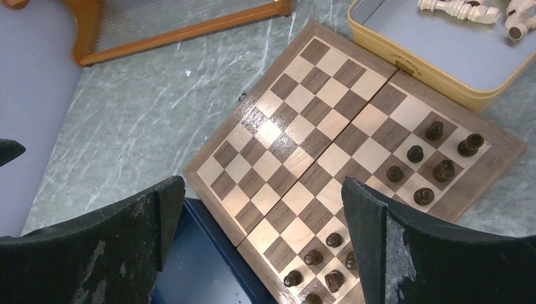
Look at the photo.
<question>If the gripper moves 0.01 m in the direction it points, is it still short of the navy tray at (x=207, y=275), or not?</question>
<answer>Yes.</answer>
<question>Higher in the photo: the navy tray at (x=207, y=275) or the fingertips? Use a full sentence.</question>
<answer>The fingertips are higher in the photo.</answer>
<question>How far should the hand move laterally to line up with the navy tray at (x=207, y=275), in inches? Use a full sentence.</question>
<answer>The side offset from the fingertips to the navy tray at (x=207, y=275) works out to 3.3 in left.</answer>
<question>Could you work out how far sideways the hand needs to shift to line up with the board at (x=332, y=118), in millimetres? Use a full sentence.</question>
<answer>Compared with the fingertips, the board at (x=332, y=118) sits off to the side by 77 mm right.</answer>
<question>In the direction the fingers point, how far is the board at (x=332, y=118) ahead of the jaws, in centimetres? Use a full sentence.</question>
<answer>The board at (x=332, y=118) lies ahead of the gripper tips, along the gripper axis, by 16.2 cm.</answer>
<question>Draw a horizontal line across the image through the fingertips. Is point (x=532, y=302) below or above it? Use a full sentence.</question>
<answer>Point (x=532, y=302) appears below the fingertips in the image.</answer>
